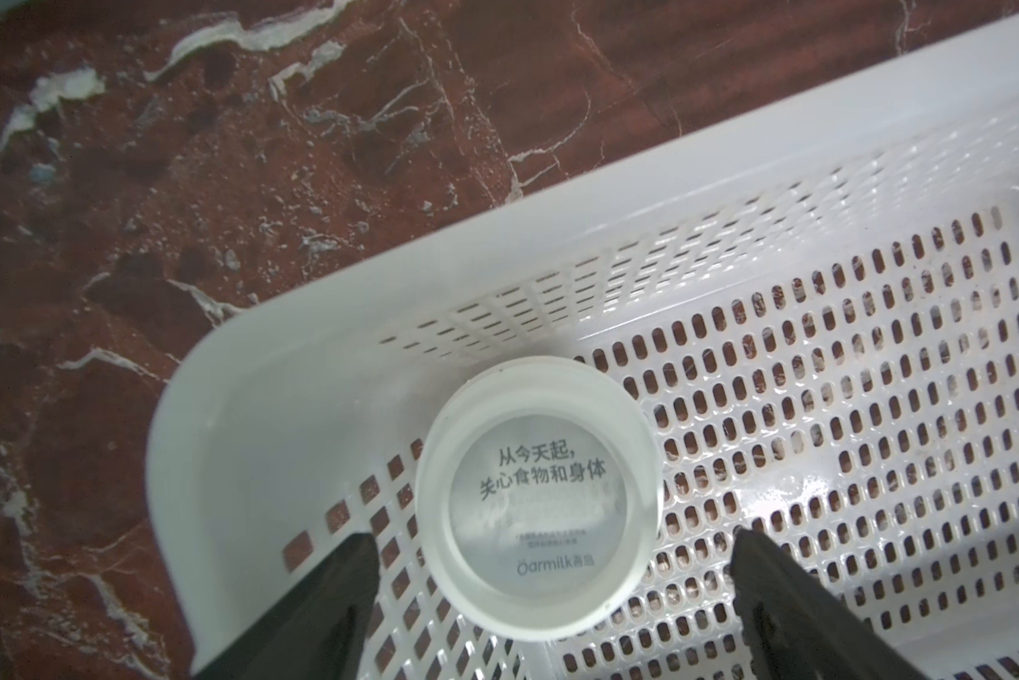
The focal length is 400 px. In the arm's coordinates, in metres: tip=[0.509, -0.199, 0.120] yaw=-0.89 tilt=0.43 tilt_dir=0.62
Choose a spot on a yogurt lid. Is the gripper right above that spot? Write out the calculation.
Yogurt lid: pixel (537, 503)
Where the gripper would land: (553, 538)
Error right in the picture ~ -0.004 m
Error up in the picture ~ 0.007 m
Picture right, in the arm's axes = (cos(yaw), sin(yaw)) = (cos(-0.89), sin(-0.89)) = (0.629, -0.777)
Picture up, in the arm's axes = (-sin(yaw), cos(yaw)) = (0.777, 0.629)
Move = error right * picture right + error up * picture up = -0.004 * (0.629, -0.777) + 0.007 * (0.777, 0.629) = (0.003, 0.008) m
Target = tip + move = (0.509, -0.199) + (0.003, 0.008) = (0.512, -0.191) m
Length of the move = sqrt(0.003**2 + 0.008**2) = 0.009 m
Lined up (within 0.02 m)? 0.009 < 0.02, so yes
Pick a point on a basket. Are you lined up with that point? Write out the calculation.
Basket: pixel (366, 312)
Where the gripper would land: (553, 538)
Error right in the picture ~ -0.040 m
Error up in the picture ~ 0.052 m
Picture right, in the arm's axes = (cos(yaw), sin(yaw)) = (cos(-0.89), sin(-0.89)) = (0.629, -0.777)
Picture up, in the arm's axes = (-sin(yaw), cos(yaw)) = (0.777, 0.629)
Move = error right * picture right + error up * picture up = -0.040 * (0.629, -0.777) + 0.052 * (0.777, 0.629) = (0.015, 0.064) m
Target = tip + move = (0.509, -0.199) + (0.015, 0.064) = (0.524, -0.135) m
Length of the move = sqrt(0.015**2 + 0.064**2) = 0.066 m
Lined up (within 0.02 m)? 0.066 >= 0.02, so no
